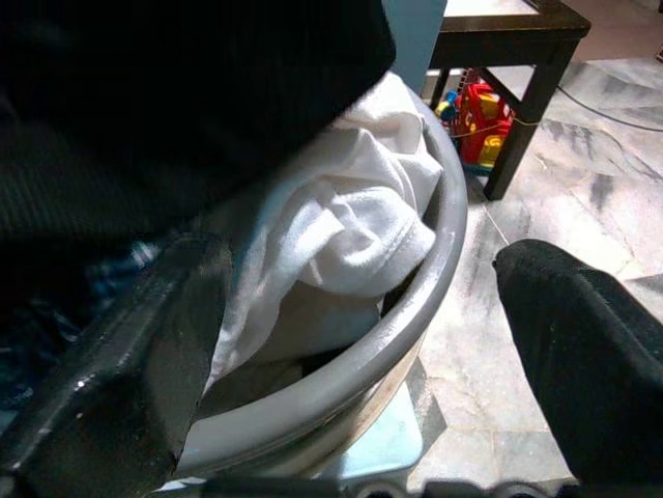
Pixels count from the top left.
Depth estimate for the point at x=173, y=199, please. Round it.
I'd say 4 in.
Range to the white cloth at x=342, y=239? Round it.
The white cloth at x=342, y=239 sits about 6 in away.
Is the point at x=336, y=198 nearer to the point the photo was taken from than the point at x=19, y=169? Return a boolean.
False
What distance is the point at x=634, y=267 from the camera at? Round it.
Depth: 37 in.
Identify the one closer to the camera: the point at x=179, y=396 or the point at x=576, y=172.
That's the point at x=179, y=396.
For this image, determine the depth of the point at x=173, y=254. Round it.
Close to 3 in.
